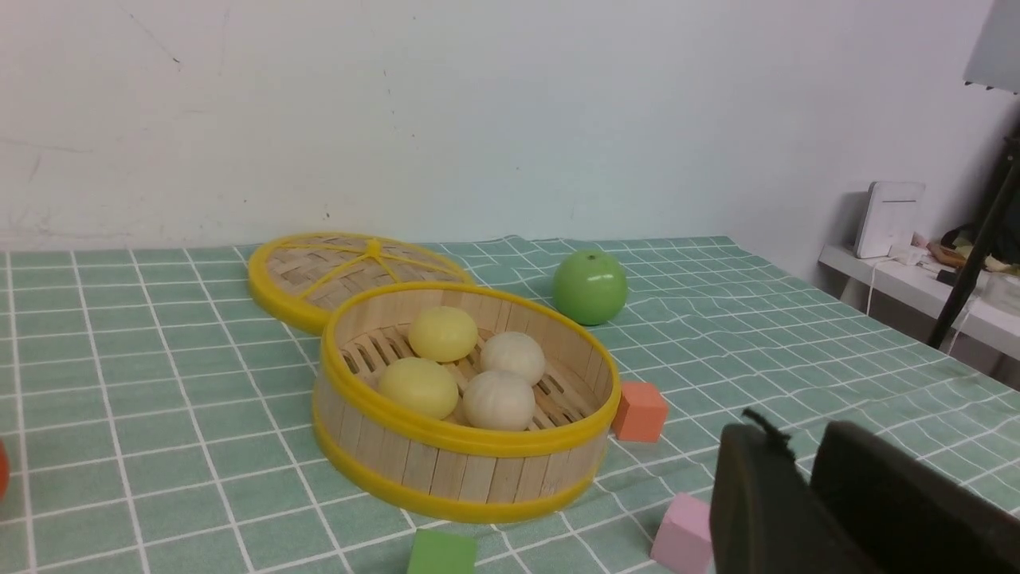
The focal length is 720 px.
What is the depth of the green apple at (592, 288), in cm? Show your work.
Actual size ~ 7.6 cm
Edges: (553, 288), (627, 288)
Size in the image = 627 - 553 = 74 px
Distance = focal length * actual size / size in the image = 720 * 7.6 / 74 = 73.9 cm
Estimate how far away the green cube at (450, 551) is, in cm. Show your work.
Actual size ~ 3.4 cm
Edges: (411, 551), (476, 551)
Size in the image = 476 - 411 = 65 px
Distance = focal length * actual size / size in the image = 720 * 3.4 / 65 = 37.7 cm
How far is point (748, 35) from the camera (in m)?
0.99
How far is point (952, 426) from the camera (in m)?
0.72
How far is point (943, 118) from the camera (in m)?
1.32
